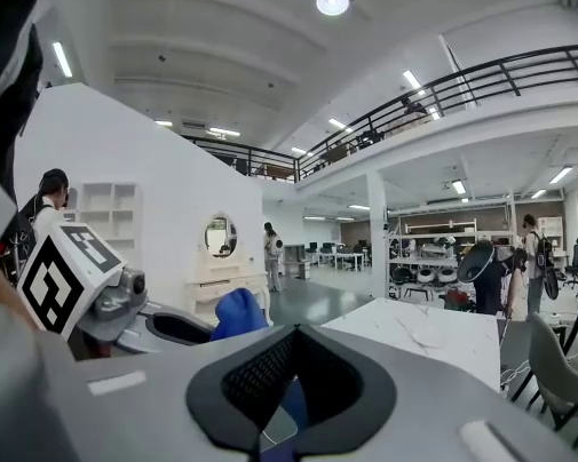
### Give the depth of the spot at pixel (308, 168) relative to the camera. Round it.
516 cm

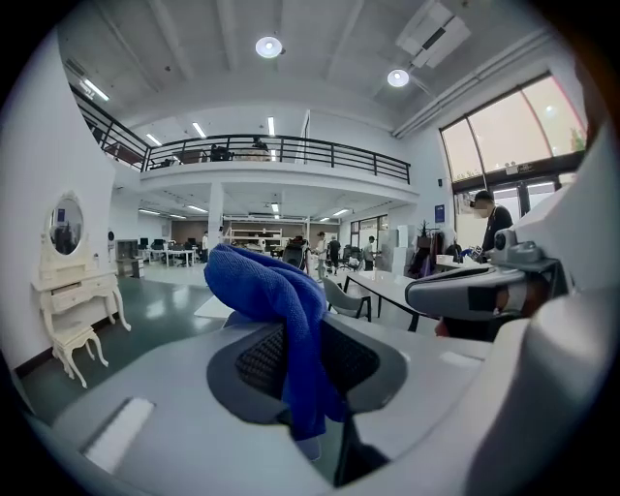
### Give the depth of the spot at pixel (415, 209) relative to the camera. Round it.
385 cm

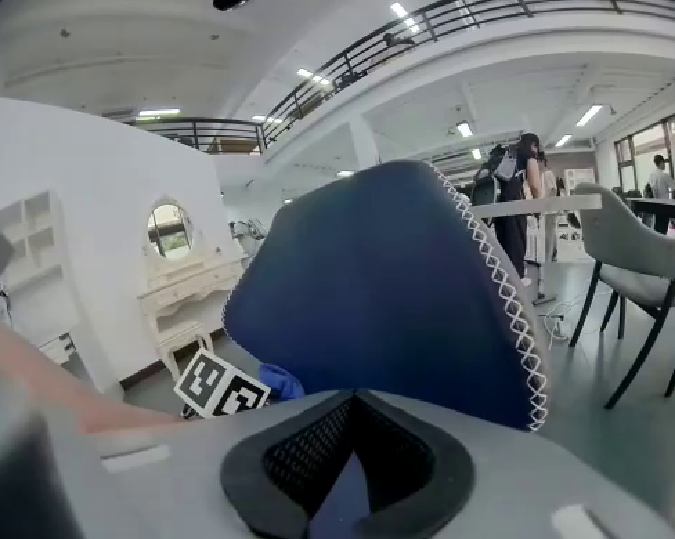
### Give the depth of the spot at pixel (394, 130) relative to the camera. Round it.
387 cm

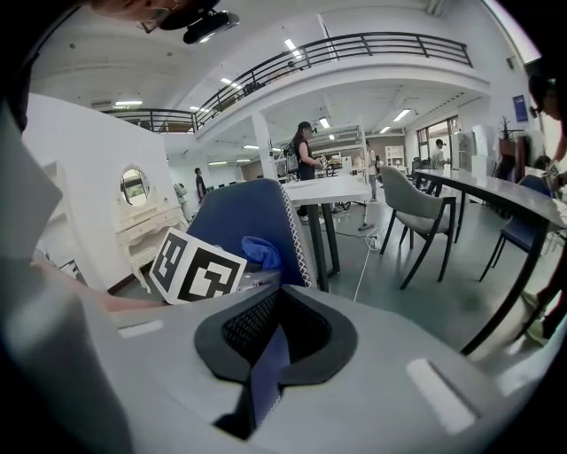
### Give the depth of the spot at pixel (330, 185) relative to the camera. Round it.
48 cm

